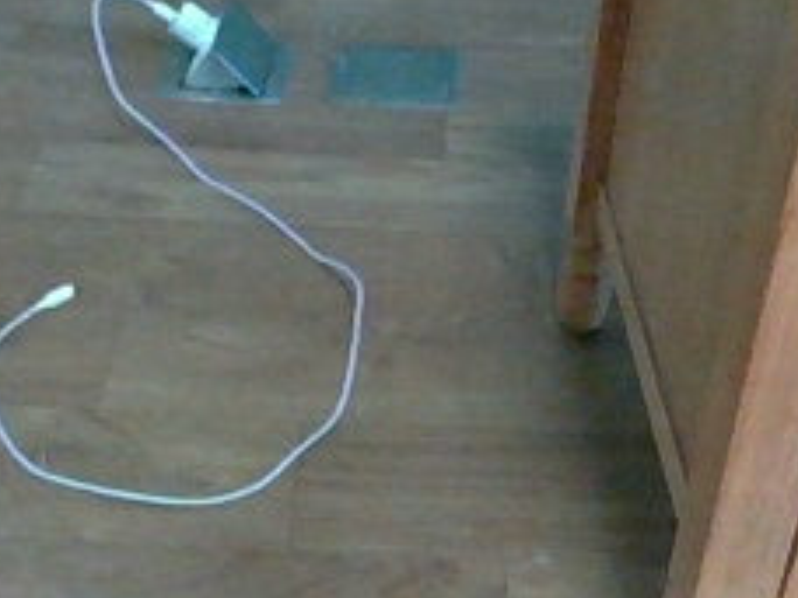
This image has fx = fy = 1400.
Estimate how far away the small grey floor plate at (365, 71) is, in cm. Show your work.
True size ≈ 11.9 cm
Opposite edges: (330, 76), (456, 76)
Apparent size = 456 − 330 = 126 px
Distance from the camera = focal length × true size ÷ apparent size = 1400 × 11.9 ÷ 126 = 132.2 cm
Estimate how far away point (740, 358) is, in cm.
53.4
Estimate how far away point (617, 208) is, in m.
0.87
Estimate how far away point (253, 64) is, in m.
1.32
